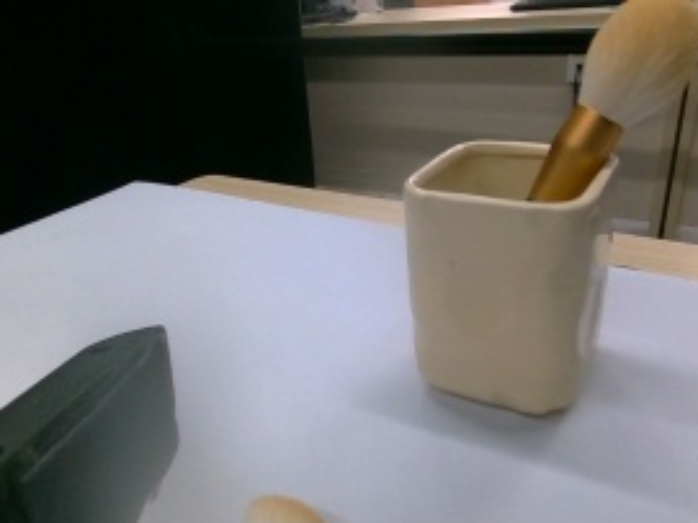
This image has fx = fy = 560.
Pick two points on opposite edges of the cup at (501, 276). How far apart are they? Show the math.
True size ~ 13.0 cm
Edge pixels: (489, 402), (514, 143)
Size in the image = sqrt((514 - 489)**2 + (402 - 143)**2) = 260 px
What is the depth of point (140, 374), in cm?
7.7
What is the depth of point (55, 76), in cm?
98.7
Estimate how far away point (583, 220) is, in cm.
21.1
